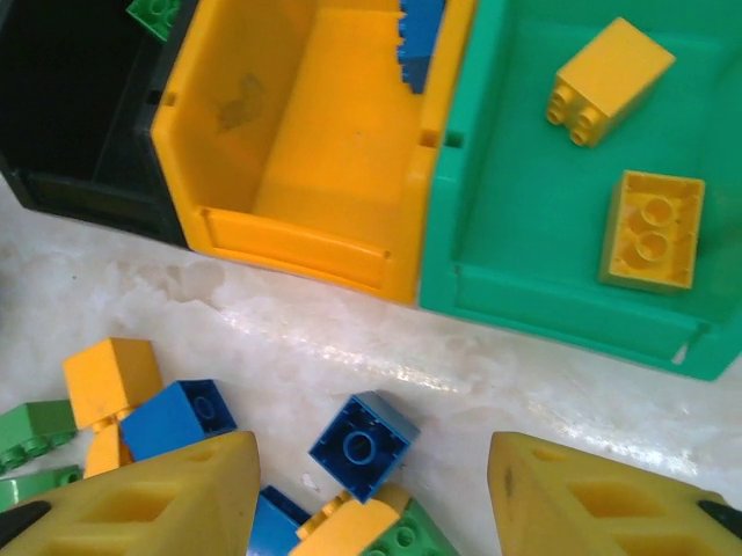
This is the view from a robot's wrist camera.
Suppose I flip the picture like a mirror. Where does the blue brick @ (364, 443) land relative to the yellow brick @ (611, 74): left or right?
Right.
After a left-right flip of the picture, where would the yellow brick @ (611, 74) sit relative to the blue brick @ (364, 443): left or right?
Left.
